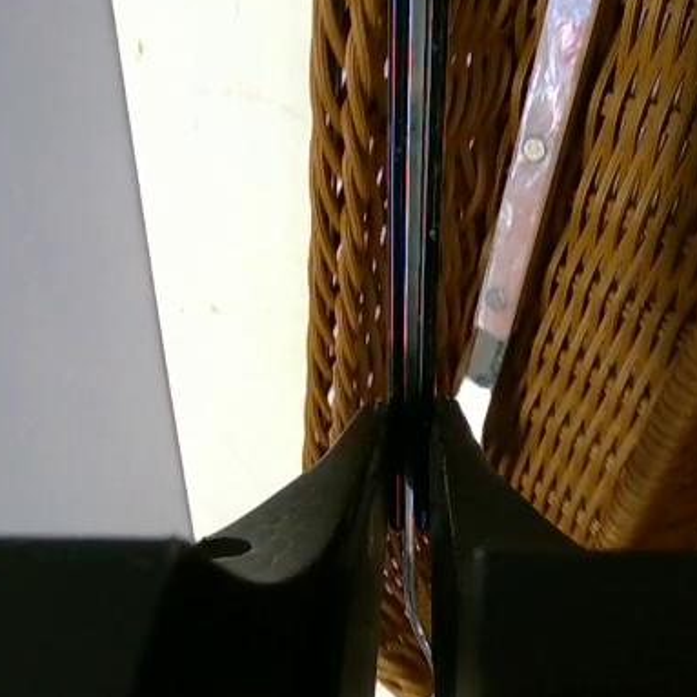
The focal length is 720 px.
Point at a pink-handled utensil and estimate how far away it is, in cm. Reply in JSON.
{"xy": [541, 131], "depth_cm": 18.4}
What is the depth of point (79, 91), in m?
0.34
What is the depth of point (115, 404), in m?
0.45
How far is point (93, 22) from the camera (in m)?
0.34
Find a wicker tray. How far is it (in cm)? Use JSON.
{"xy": [683, 257], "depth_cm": 18.1}
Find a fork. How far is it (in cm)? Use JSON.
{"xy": [414, 166], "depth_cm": 11.1}
